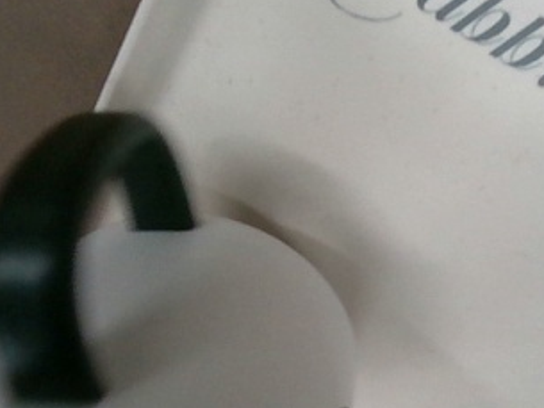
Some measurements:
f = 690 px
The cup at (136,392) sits 4.5 inches from the camera.
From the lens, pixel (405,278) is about 7.4 inches away.
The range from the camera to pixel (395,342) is 7.7 inches.
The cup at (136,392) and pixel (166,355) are 0.4 inches apart.
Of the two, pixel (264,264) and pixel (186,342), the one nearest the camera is pixel (186,342).
